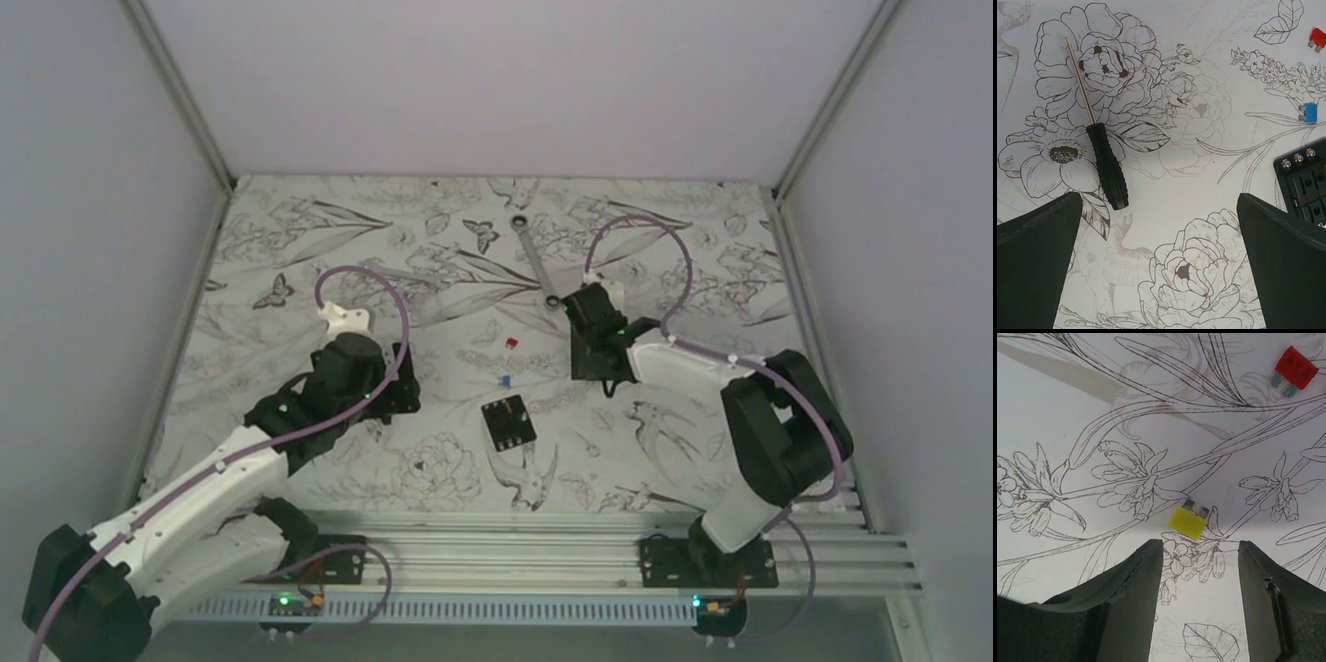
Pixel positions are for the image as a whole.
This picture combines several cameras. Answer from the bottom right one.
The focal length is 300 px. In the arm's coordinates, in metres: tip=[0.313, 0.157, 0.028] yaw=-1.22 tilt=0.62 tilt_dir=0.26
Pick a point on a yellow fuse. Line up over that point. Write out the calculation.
Yellow fuse: at (1187, 522)
Spot straight below the gripper: (1193, 535)
Error right in the picture ≈ -0.003 m
Error up in the picture ≈ 0.007 m
Picture right, in the arm's axes = (cos(yaw), sin(yaw)) = (cos(-1.22), sin(-1.22)) = (0.344, -0.939)
Picture up, in the arm's axes = (-sin(yaw), cos(yaw)) = (0.939, 0.344)
Move = error right · picture right + error up · picture up = -0.003 · (0.344, -0.939) + 0.007 · (0.939, 0.344) = (0.006, 0.005) m
Goal = tip + move = (0.313, 0.157) + (0.006, 0.005) = (0.319, 0.162) m
Distance to move = √(0.006² + 0.005²) = 0.008 m
Lined up already (within 0.02 m)? 0.008 < 0.02, so yes
